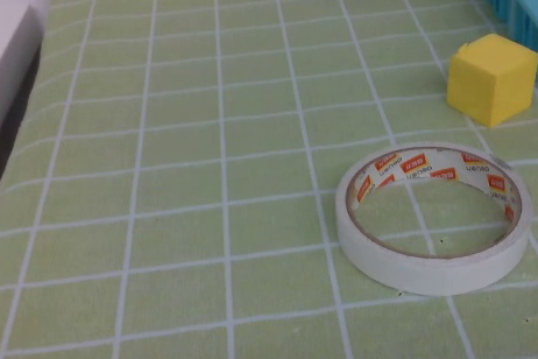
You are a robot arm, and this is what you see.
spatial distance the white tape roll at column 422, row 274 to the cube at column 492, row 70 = 0.157 meters
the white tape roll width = 0.095 meters
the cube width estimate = 0.058 meters
